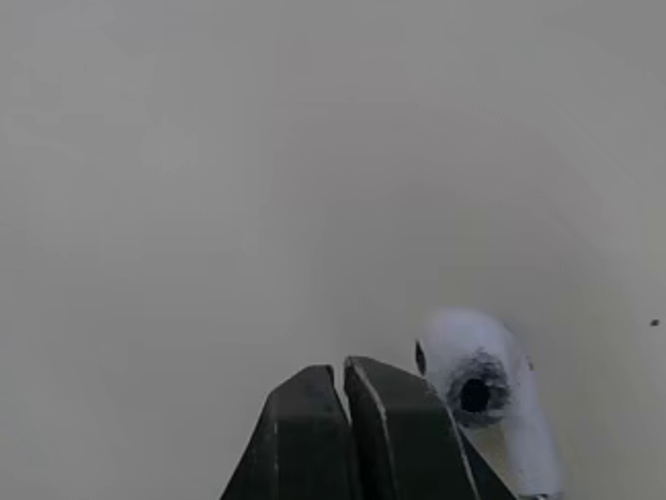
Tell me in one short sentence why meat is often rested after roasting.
Resting helps the meat hold on to its juices when it is cut.
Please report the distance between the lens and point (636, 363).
113 mm
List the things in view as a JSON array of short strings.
["white earbud", "dark gripper fingers", "pale surface", "small dark speck"]
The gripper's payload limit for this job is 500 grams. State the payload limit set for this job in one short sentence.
The payload limit is 500 grams.
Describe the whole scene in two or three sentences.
A white wireless earbud with dark smudges around a black opening lies on a plain, pale grayish surface. The dark tips of a gripper reach in from the bottom edge, right beside the earbud. A small dark speck is visible near the right edge, and the rest of the surface is empty.
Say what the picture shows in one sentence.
The picture shows dark gripper fingers next to a white earbud on a plain, pale surface.
